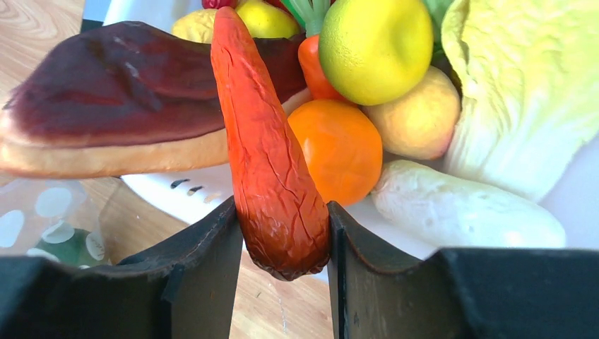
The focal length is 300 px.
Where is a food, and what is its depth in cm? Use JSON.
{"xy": [280, 204], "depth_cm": 11.2}
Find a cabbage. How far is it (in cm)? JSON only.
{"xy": [520, 45], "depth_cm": 14.2}
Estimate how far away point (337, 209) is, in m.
0.12
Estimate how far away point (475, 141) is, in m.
0.20
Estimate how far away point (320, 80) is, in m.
0.22
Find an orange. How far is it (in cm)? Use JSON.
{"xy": [337, 135], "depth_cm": 20.1}
